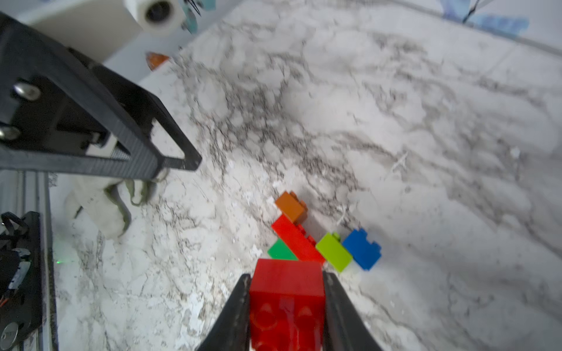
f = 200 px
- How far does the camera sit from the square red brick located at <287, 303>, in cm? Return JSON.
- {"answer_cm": 7.6}
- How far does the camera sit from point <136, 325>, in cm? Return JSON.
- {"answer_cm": 24.0}
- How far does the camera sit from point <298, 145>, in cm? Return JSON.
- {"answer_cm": 28.5}
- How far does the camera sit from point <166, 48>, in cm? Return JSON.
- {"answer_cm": 51.7}
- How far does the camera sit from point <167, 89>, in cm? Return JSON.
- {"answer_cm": 42.3}
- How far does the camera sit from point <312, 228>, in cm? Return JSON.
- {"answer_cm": 23.4}
